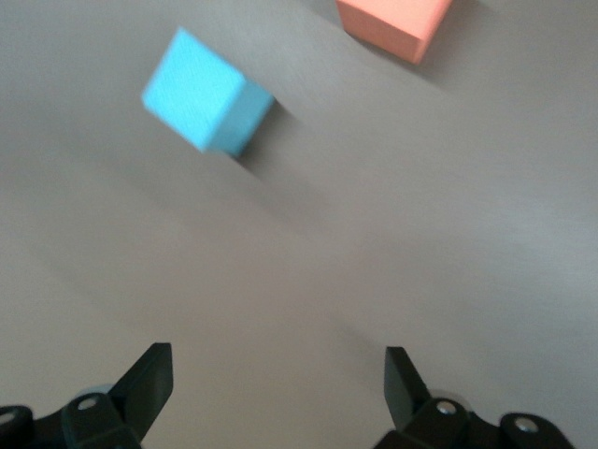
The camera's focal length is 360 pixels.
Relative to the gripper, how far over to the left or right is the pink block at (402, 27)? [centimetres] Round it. Estimate: 7 centimeters right.
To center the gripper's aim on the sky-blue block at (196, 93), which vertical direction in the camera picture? Go up.
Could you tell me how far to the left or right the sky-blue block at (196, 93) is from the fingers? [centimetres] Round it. I'd say 6 centimeters left.
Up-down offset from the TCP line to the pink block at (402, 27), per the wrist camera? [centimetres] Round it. You need 18 centimeters up.
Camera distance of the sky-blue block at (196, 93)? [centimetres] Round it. Close to 25 centimeters.
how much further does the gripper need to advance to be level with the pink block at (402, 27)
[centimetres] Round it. Close to 7 centimeters.
